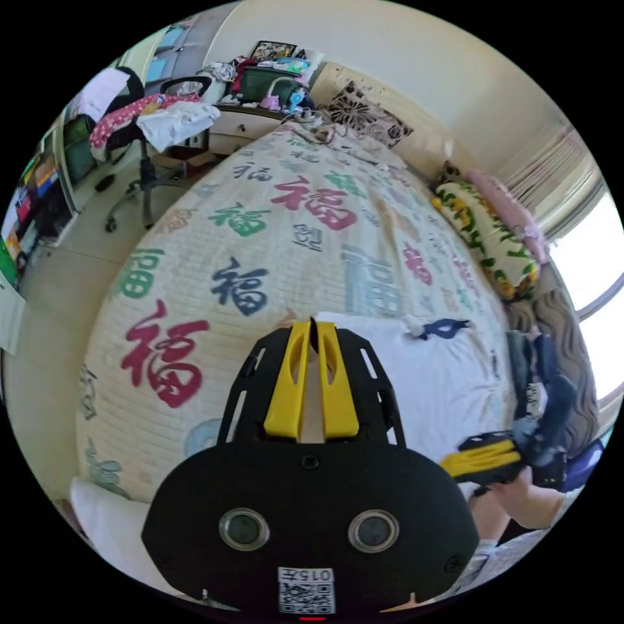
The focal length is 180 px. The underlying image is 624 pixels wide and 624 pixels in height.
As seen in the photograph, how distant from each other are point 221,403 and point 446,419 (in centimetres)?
41.4

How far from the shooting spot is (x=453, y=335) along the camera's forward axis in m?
0.39

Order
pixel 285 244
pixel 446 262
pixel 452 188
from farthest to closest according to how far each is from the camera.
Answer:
pixel 452 188 → pixel 446 262 → pixel 285 244

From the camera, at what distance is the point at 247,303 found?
24.2 cm

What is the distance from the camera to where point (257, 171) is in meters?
0.39

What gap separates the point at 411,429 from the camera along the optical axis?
0.833 ft

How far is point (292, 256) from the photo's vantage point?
299 millimetres

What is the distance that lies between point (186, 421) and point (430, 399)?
397 millimetres

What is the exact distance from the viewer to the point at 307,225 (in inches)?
13.70

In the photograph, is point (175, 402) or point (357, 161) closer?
point (175, 402)

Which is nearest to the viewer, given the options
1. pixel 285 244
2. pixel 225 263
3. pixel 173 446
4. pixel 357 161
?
pixel 173 446

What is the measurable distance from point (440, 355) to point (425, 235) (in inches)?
19.25

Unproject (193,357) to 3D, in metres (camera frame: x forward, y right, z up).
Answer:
(0.191, -0.149, -0.048)

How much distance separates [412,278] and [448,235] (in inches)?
25.90

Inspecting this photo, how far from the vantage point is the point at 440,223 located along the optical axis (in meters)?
0.78

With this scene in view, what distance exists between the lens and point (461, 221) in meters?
0.87

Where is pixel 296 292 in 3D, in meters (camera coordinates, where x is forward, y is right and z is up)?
(0.275, -0.030, 0.039)

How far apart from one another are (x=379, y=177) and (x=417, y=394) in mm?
963

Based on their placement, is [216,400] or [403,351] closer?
[216,400]

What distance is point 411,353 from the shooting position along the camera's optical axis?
0.31 meters

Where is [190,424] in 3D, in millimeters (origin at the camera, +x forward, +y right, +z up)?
(160, -145, -123)

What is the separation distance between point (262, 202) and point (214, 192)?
122 mm

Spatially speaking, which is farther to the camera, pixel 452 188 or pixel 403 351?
pixel 452 188
